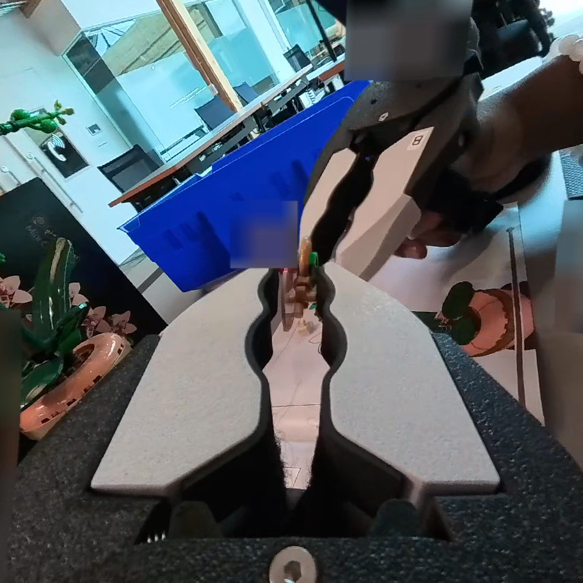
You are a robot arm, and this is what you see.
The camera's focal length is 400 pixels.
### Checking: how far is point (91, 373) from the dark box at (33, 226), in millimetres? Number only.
180

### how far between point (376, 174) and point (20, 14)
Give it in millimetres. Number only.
6426

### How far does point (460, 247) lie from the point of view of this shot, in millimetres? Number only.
274

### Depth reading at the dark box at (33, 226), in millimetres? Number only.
352

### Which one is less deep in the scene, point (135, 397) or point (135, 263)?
point (135, 397)

